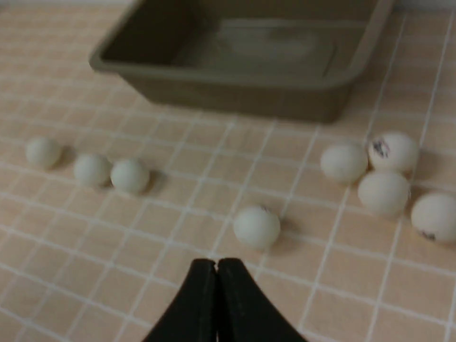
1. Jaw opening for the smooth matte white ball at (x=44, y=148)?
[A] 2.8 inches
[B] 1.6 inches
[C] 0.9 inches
[B] 1.6 inches
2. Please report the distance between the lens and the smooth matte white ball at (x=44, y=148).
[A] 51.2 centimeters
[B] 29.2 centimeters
[A] 51.2 centimeters
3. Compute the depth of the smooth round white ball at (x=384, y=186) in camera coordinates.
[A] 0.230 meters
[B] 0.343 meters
[B] 0.343 meters
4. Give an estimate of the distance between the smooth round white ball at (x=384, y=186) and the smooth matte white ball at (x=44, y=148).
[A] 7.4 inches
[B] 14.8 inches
[B] 14.8 inches
